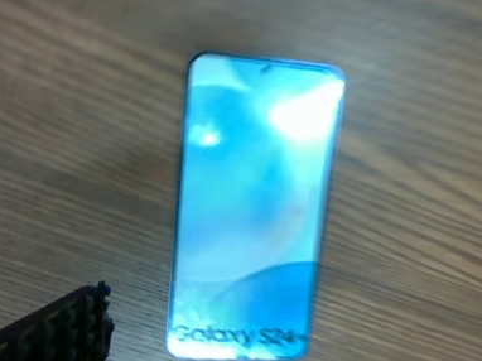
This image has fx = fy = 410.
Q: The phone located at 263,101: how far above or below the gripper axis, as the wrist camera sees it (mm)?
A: Up 12 mm.
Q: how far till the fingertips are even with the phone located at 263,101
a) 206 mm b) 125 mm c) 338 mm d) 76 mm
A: b
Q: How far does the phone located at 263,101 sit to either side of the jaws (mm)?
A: Left 18 mm.
